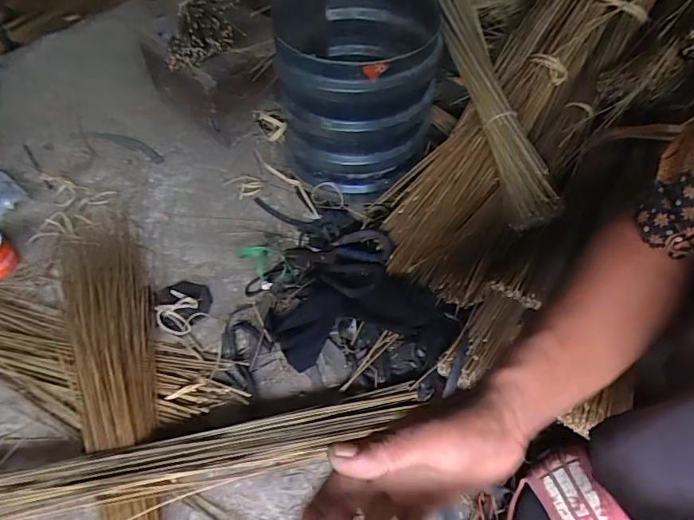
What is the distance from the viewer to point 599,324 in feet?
1.102

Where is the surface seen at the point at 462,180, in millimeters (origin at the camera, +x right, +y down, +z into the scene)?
(179, -123, 691)

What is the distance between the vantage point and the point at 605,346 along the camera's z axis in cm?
33.4

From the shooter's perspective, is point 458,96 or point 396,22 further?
point 458,96

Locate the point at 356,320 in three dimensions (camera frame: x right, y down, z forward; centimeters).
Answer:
(1.5, 9.0, 65.9)

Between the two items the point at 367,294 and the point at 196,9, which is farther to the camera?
the point at 196,9

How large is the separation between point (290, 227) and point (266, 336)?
21.9 cm

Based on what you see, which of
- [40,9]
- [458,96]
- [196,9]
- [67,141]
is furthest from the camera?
[40,9]

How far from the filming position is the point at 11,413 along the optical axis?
59.8 cm

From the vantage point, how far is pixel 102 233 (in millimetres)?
786

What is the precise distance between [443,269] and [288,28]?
509 mm

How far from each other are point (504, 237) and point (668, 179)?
317 mm

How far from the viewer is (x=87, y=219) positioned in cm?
80.1

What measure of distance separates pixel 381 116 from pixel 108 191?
54.5 centimetres

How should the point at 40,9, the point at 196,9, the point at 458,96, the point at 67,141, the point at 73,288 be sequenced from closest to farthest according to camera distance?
the point at 73,288
the point at 196,9
the point at 67,141
the point at 458,96
the point at 40,9

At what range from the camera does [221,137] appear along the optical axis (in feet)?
2.907

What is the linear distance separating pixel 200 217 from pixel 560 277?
1.951 feet

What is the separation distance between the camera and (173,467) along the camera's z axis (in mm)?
520

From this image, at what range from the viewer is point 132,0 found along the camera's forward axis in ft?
3.999

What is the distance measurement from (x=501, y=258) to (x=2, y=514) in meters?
0.674

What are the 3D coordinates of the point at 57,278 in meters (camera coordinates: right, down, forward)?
(-0.476, 0.031, 0.729)

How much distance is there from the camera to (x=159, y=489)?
1.676 ft

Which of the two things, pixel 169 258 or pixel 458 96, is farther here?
pixel 458 96
